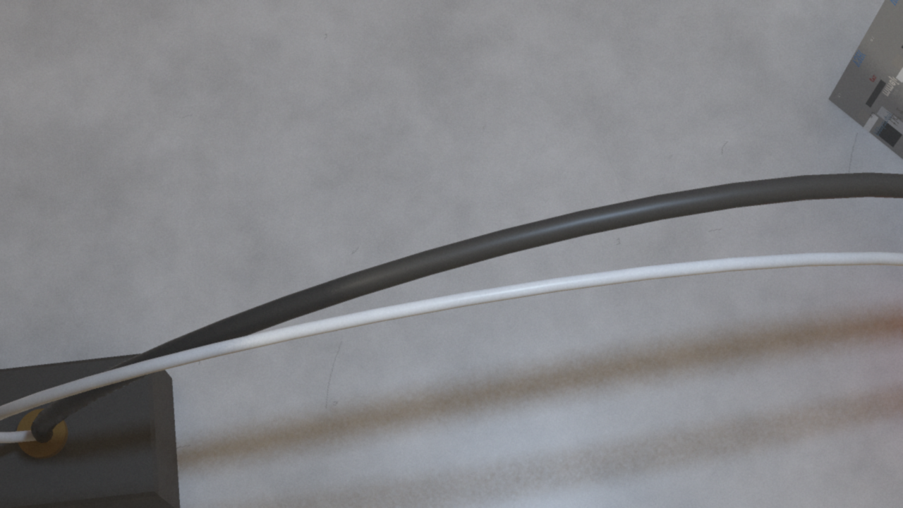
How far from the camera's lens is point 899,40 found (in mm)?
770

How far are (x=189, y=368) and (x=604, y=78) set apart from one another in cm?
27.8

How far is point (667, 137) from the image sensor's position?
0.865m

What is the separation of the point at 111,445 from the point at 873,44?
426 millimetres

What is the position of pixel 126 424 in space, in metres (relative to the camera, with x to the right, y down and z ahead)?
(-0.157, 0.082, 0.757)

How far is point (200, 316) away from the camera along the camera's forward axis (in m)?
0.837

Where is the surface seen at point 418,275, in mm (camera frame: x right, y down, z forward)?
(-12, 8, 588)

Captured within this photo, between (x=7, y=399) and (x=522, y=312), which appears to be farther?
(x=522, y=312)

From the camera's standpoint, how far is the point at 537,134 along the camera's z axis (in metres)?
0.866

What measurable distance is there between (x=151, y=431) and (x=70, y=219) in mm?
156

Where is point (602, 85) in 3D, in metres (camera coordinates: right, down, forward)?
(0.084, -0.094, 0.874)

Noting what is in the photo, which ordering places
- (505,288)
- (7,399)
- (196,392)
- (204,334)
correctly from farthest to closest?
(196,392), (7,399), (204,334), (505,288)

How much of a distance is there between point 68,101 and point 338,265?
180 millimetres

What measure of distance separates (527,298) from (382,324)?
79 mm

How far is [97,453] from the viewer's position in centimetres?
75.3

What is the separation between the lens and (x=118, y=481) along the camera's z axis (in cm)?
74.8

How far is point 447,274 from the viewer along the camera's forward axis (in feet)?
2.765

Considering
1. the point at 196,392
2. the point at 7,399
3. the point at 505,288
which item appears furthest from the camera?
the point at 196,392

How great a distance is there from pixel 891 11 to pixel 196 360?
1.280ft

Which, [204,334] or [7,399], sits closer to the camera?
[204,334]

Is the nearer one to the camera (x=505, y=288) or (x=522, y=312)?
(x=505, y=288)

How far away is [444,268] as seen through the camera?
586mm

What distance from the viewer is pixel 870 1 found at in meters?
0.888
